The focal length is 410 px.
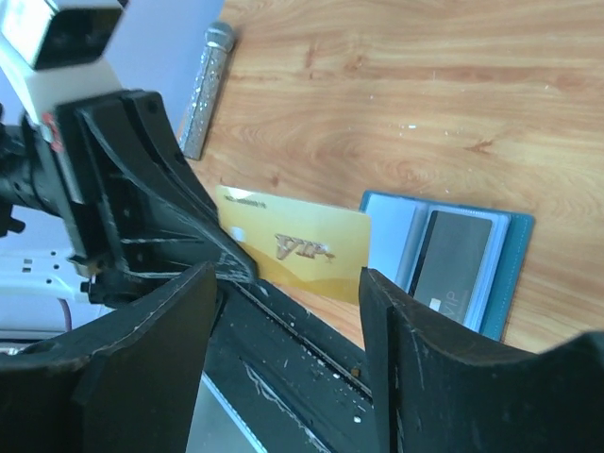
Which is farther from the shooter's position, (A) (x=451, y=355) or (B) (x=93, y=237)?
(B) (x=93, y=237)

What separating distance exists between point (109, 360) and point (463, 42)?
39.5 centimetres

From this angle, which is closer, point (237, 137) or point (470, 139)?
point (470, 139)

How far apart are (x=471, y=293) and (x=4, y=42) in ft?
1.045

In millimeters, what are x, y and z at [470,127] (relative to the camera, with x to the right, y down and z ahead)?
(143, -84, 343)

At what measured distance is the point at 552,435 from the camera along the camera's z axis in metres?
0.039

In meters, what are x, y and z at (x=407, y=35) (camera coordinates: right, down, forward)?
(0.109, -0.198, 0.416)

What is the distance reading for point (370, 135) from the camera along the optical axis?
42.2cm

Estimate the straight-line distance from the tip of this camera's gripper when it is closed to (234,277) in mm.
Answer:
89

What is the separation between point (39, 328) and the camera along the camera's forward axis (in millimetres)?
757

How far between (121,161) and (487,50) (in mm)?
313

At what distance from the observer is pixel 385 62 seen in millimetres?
429

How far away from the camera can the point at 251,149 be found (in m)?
0.576

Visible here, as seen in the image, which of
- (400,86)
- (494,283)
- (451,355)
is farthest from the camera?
(400,86)

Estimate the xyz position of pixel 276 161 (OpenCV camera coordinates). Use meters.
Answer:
(-0.033, -0.084, 0.528)

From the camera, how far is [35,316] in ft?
2.444

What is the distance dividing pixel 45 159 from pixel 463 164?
30.1cm

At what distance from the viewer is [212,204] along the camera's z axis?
0.756 ft

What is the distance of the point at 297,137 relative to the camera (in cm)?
50.7

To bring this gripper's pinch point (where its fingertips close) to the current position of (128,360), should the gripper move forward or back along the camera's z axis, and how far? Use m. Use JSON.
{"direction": "back", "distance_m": 0.073}

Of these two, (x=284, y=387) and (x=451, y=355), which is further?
(x=284, y=387)

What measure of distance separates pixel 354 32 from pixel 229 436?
0.499m

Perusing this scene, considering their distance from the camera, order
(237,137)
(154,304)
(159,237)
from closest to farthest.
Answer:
(154,304), (159,237), (237,137)

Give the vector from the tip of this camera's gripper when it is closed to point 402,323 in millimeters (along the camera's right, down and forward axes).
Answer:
(28, 4, -61)

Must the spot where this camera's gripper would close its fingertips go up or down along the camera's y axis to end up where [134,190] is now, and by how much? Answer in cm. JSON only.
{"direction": "up", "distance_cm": 3.8}

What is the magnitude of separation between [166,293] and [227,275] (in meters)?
0.122

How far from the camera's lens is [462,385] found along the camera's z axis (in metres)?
0.051
